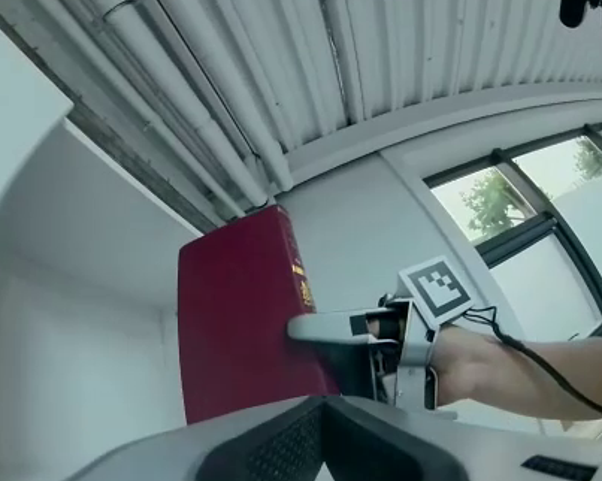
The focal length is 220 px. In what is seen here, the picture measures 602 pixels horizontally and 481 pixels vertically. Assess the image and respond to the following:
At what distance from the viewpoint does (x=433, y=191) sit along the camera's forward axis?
1.514m

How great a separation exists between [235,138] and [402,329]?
4.487 feet

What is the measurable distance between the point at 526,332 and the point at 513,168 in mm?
1246

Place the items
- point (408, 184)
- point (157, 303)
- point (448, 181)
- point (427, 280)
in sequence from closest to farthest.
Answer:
point (427, 280)
point (157, 303)
point (408, 184)
point (448, 181)

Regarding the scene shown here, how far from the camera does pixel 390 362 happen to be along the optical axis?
0.660 ft

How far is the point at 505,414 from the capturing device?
0.520 metres

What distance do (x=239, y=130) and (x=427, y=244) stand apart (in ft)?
3.855

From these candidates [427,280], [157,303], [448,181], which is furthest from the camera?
[448,181]

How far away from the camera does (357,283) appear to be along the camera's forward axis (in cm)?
101.6

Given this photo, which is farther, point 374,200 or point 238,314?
point 374,200

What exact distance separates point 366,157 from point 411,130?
13.11 inches

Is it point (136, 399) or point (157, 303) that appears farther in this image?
point (157, 303)

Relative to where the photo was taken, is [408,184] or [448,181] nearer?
[408,184]

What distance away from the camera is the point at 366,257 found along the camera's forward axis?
1070 mm

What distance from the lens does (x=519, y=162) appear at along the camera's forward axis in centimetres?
143.1

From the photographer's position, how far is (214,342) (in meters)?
0.217

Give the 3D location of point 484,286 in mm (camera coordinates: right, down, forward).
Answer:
(827, 175, 816)

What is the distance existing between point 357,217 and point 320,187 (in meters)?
0.341

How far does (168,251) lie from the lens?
0.364 meters

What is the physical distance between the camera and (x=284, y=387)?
180mm

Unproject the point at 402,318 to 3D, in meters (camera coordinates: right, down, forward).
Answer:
(0.095, 0.071, 0.188)

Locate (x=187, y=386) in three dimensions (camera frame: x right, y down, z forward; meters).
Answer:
(-0.129, 0.153, 0.203)

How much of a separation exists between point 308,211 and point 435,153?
0.959 m
